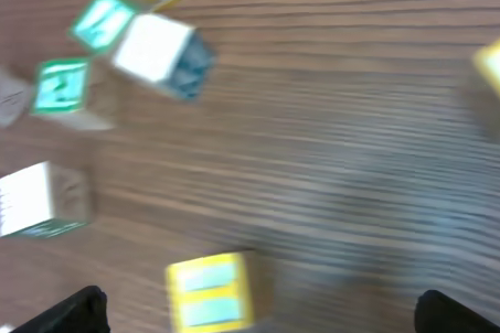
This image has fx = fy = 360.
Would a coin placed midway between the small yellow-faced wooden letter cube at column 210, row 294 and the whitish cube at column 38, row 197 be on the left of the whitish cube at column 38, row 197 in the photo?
No
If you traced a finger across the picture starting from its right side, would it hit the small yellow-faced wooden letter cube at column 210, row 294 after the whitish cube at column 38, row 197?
No
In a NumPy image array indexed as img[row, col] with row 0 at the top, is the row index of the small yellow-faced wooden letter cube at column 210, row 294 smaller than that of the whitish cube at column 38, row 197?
No
